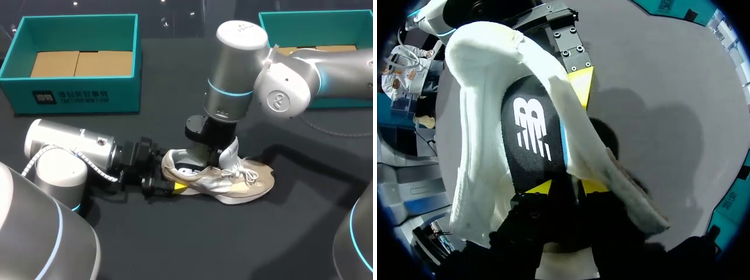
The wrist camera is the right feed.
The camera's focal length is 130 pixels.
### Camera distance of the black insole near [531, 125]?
~10.5 cm

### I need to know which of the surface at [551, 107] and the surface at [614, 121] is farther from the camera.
the surface at [614, 121]

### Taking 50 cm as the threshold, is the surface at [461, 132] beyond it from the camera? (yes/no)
no

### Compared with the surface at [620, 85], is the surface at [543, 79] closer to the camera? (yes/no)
yes

